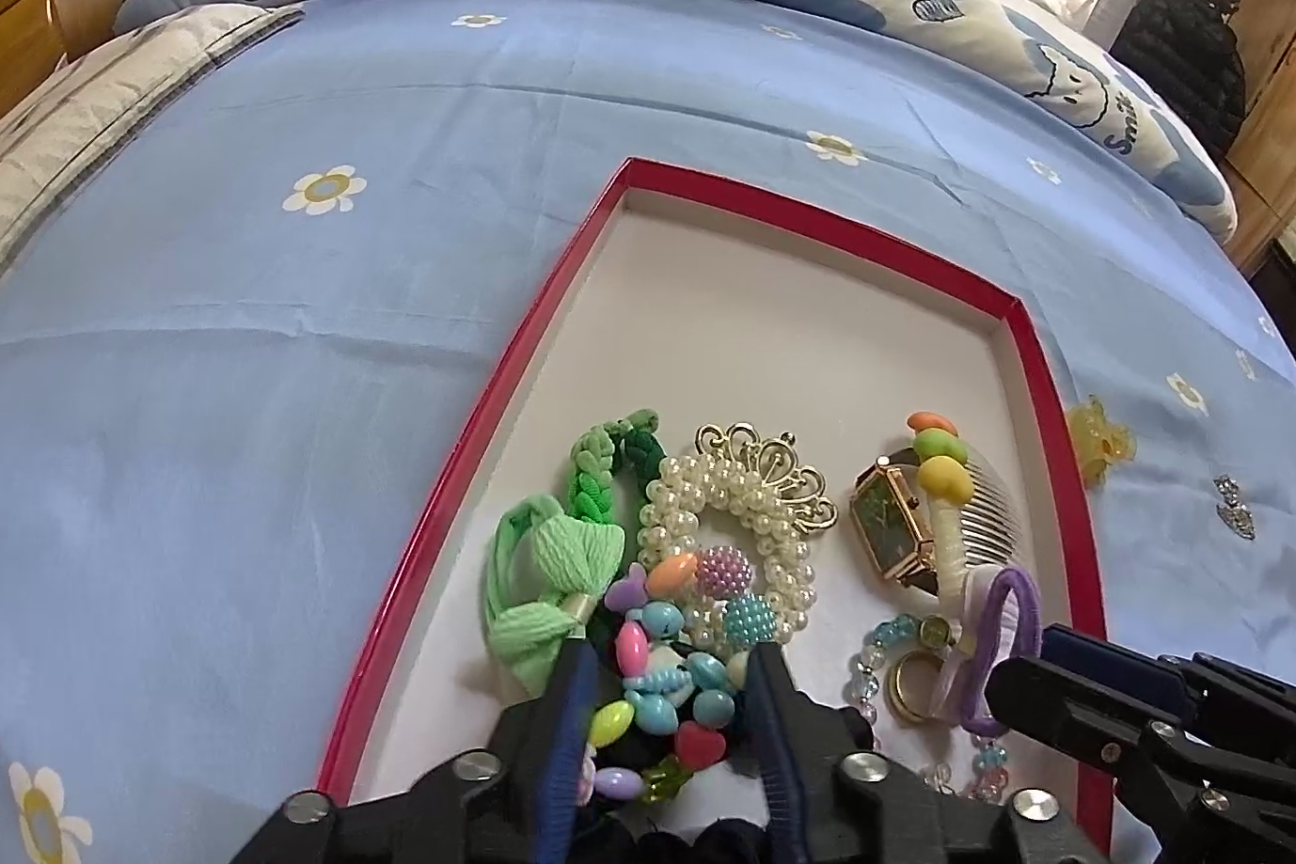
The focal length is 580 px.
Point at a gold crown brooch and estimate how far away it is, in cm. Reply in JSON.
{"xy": [782, 466], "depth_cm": 19.3}
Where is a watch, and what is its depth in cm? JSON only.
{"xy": [890, 523], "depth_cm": 17.7}
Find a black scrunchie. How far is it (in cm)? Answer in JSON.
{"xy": [669, 861], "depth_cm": 11.4}
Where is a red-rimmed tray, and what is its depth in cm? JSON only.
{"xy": [1040, 419], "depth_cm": 22.2}
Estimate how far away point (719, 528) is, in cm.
17.8
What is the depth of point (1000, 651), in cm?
14.8
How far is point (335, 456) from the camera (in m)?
0.166
